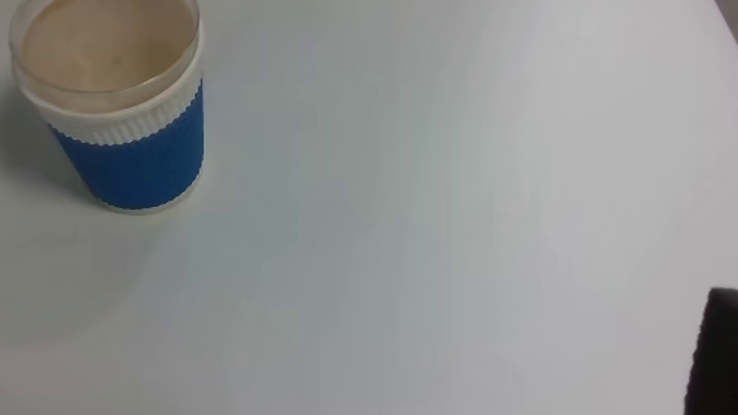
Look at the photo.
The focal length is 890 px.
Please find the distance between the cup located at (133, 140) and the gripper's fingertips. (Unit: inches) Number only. 9.4
